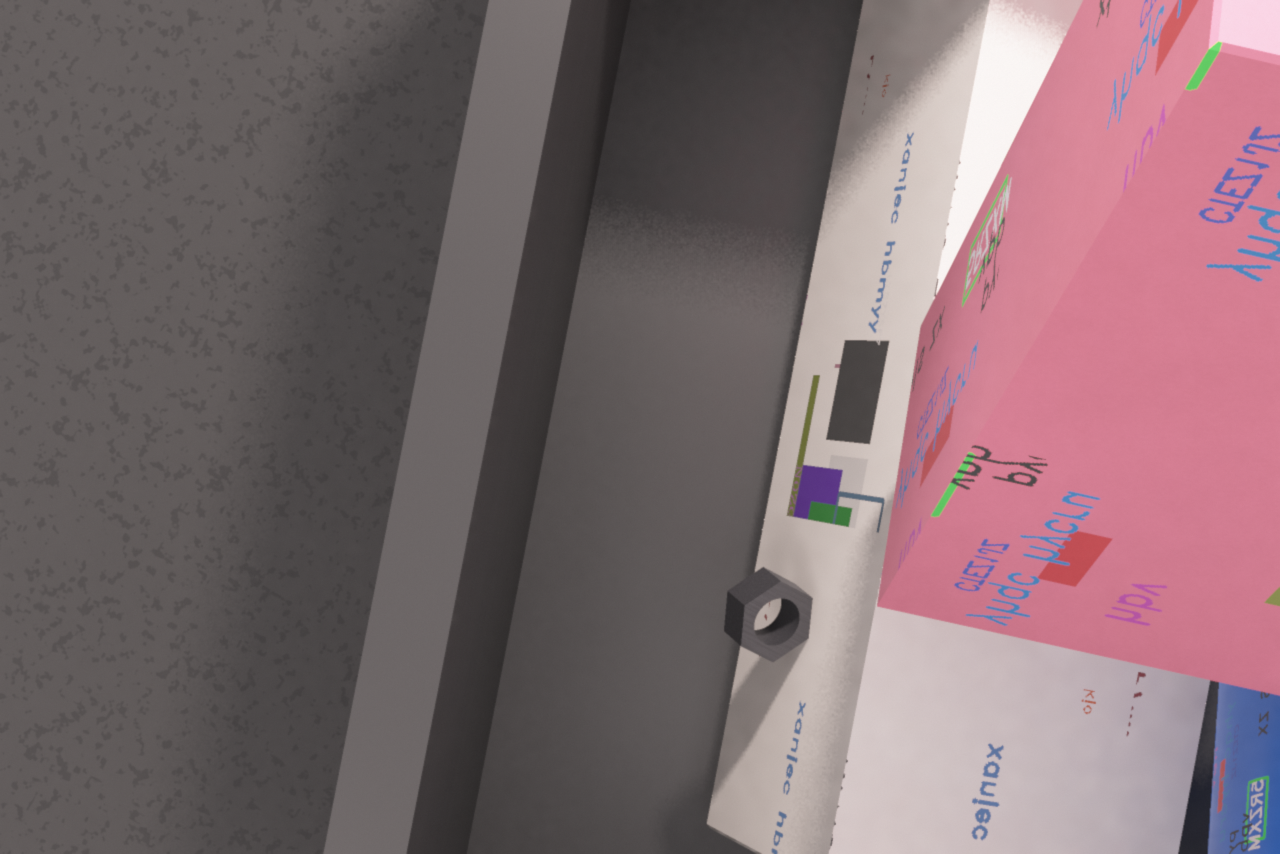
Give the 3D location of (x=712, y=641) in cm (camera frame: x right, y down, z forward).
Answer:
(1.7, 5.0, 61.3)

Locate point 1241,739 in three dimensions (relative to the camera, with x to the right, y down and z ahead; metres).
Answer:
(0.115, 0.060, 0.500)

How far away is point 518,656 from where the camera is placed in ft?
2.02

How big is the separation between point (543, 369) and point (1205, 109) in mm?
266

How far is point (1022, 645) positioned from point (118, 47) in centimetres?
26.0

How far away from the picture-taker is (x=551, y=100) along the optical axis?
0.45 meters

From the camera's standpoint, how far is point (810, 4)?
0.62 meters

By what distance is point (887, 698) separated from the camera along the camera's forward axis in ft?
1.72

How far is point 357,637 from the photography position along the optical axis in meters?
0.62

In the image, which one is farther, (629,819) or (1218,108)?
(629,819)

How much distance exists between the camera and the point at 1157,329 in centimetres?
35.8

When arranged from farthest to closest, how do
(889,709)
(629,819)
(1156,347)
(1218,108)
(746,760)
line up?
(629,819) > (746,760) > (889,709) > (1156,347) > (1218,108)

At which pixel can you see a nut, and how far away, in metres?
(783, 626), 0.553 metres

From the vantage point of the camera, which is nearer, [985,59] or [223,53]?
[985,59]

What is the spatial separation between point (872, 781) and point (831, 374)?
0.307 ft

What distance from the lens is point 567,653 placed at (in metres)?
0.61

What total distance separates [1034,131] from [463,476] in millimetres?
114

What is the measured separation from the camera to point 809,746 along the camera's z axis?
21.24 inches
